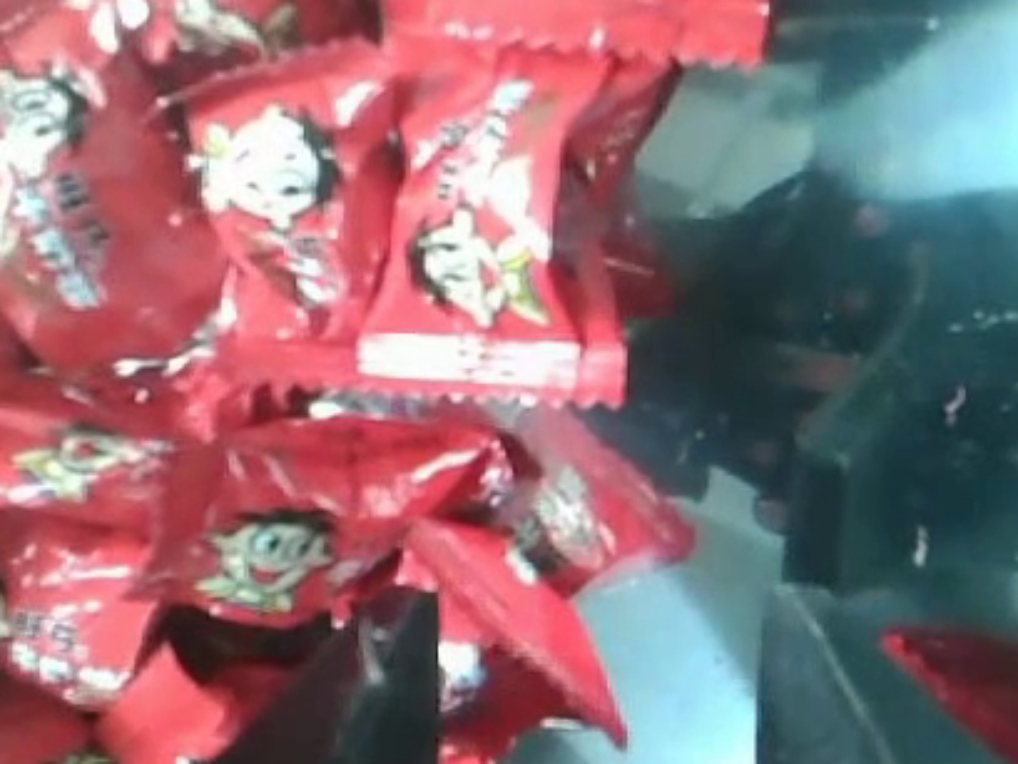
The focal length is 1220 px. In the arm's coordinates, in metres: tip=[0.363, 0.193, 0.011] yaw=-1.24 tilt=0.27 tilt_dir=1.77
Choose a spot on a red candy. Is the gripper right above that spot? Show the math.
Red candy: at (516, 638)
Going straight down, the gripper lands at: (651, 577)
Gap right in the picture ≈ -0.011 m
Gap up in the picture ≈ -0.002 m
Picture right, in the arm's axes = (cos(yaw), sin(yaw)) = (cos(-1.24), sin(-1.24)) = (0.325, -0.946)
Picture up, in the arm's axes = (-sin(yaw), cos(yaw)) = (0.946, 0.325)
Move = gap right · picture right + gap up · picture up = -0.011 · (0.325, -0.946) + (-0.002) · (0.946, 0.325) = (-0.005, 0.010) m
Goal = tip + move = (0.363, 0.193) + (-0.005, 0.010) = (0.358, 0.203) m
Length of the move = √((-0.005)² + 0.010²) = 0.011 m
Lined up (within 0.02 m)? 0.011 < 0.02, so yes
